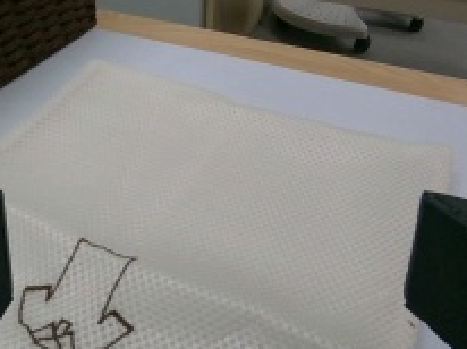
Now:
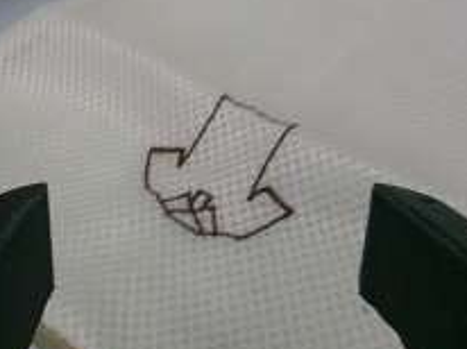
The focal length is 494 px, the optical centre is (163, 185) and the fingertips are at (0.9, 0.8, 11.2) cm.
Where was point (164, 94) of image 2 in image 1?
[35, 241]
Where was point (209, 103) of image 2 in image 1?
[70, 245]
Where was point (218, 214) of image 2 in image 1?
[76, 337]
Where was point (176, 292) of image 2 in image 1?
out of view
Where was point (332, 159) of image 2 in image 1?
[160, 283]
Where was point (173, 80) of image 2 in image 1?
[42, 229]
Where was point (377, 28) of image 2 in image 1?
[205, 168]
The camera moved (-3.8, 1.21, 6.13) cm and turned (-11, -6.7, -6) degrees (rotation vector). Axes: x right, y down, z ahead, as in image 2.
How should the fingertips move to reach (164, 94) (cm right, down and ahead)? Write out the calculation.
Same point in image 1: (35, 241)
Lens distortion: small
Corrected for the turn = (35, 241) rotated by (11, 6.7, 6) degrees = (95, 135)
Parallax in x = 95 - 164 = -69 px
Pixels from centre = 95 - 163 = -68 px
Depth = (focal length * move right - pixels from centre * move ahead) / parallax = (494 * (-3.8) - (-68) * 6.13) / (-69) = (-1877.2 - (-416.84)) / (-69) = -1460.36 / (-69) = 21.2 cm
Right of the camera = (x - centre x) * depth / focal length = (164 - 163) * 21.2 / 494 = 0.0 cm
Down from the camera = (y - centre y) * depth / focal length = (94 - 185) * 21.2 / 494 = -3.9 cm
Offset = (right, down, depth) - fingertips = (0.0, -3.9, 21.2) - (0.9, 0.8, 11.2) = (-0.9, -4.7, 10.0) cm
Between the fingers? no
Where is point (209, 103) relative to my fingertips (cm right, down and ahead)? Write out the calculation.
Same point in image 1: (70, 245)
Lens distortion: small
Corrected for the turn = (70, 245) rotated by (11, 6.7, 6) degrees = (128, 143)
Parallax in x = 128 - 209 = -81 px
Pixels from centre = 128 - 163 = -35 px
Depth = (focal length * move right - pixels from centre * move ahead) / parallax = (494 * (-3.8) - (-35) * 6.13) / (-81) = (-1877.2 - (-214.55)) / (-81) = -1662.65 / (-81) = 20.5 cm
Right of the camera = (x - centre x) * depth / focal length = (209 - 163) * 20.5 / 494 = 1.9 cm
Down from the camera = (y - centre y) * depth / focal length = (103 - 185) * 20.5 / 494 = -3.4 cm
Offset = (right, down, depth) - fingertips = (1.9, -3.4, 20.5) - (0.9, 0.8, 11.2) = (1.0, -4.2, 9.3) cm
Between the fingers? no
